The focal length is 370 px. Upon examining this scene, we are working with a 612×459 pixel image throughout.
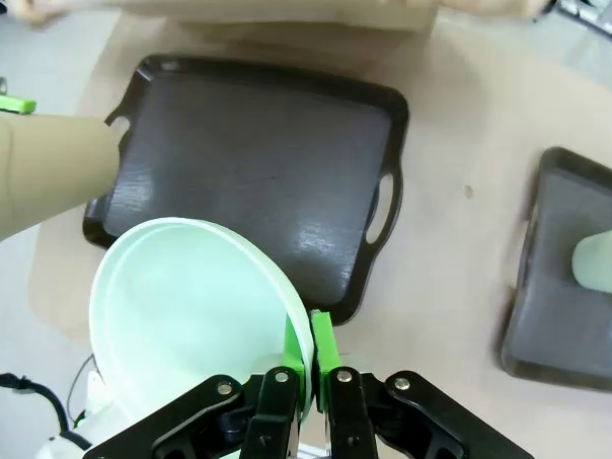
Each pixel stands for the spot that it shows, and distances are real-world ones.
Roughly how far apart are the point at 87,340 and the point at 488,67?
69.5 centimetres

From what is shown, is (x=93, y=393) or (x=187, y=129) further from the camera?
(x=93, y=393)

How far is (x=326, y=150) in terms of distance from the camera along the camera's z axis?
439 mm

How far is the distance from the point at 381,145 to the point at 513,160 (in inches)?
6.79

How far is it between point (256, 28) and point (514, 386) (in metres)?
0.597

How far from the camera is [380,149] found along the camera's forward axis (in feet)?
1.415

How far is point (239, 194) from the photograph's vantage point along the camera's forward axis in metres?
0.448

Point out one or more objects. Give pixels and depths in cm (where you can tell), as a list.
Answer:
- beige mat [250, 5]
- bare tray [250, 156]: 45.1 cm
- bowl [188, 310]: 16.5 cm

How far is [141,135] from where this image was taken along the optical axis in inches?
18.90

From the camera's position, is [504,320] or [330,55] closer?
[504,320]

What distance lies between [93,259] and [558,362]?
0.654 m

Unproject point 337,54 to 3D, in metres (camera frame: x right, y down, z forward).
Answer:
(0.043, -0.236, 0.456)

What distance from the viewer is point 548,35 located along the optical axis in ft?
3.985

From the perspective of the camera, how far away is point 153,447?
3.02 inches

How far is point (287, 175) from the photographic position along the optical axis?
44.2 cm

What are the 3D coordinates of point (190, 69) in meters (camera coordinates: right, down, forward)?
(-0.164, -0.229, 0.475)

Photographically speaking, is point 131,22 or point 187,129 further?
point 131,22

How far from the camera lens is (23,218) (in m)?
0.163
